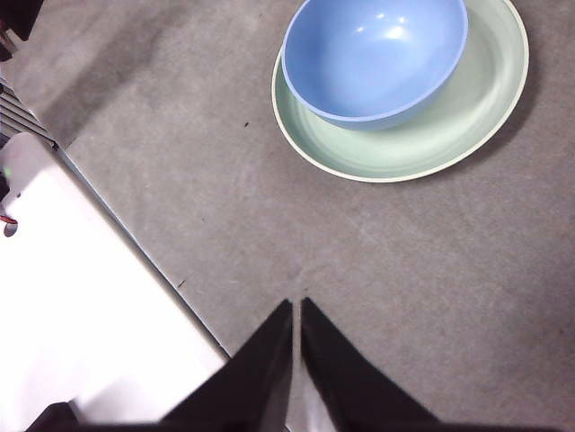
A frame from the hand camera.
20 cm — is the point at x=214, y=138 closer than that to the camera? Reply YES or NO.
NO
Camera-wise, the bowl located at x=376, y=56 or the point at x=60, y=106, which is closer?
the bowl located at x=376, y=56
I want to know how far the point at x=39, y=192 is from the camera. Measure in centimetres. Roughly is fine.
roughly 44 cm
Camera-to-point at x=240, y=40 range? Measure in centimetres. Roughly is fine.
roughly 41 cm
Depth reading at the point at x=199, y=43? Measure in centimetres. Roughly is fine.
roughly 43 cm
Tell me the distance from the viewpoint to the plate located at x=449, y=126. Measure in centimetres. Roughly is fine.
roughly 31 cm
